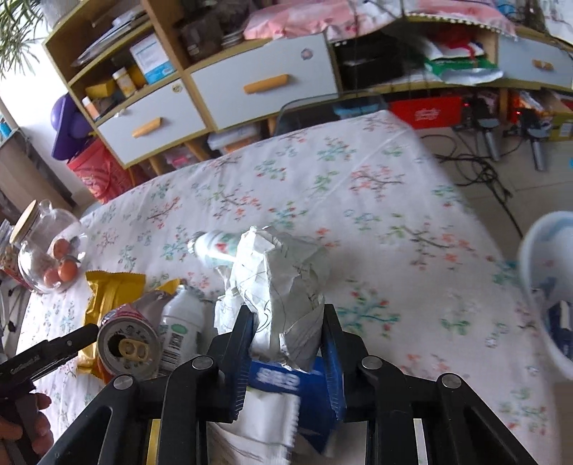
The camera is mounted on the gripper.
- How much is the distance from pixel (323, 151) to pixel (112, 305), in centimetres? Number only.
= 30.5
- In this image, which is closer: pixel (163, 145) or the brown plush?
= Not visible
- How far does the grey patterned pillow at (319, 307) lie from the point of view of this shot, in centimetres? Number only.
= Grey patterned pillow not visible
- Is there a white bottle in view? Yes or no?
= Yes
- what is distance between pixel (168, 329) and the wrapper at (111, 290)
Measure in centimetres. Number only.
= 10.9
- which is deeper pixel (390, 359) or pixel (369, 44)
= pixel (369, 44)
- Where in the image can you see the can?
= (127, 347)
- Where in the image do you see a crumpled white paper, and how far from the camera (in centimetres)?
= (283, 283), 9.9 centimetres
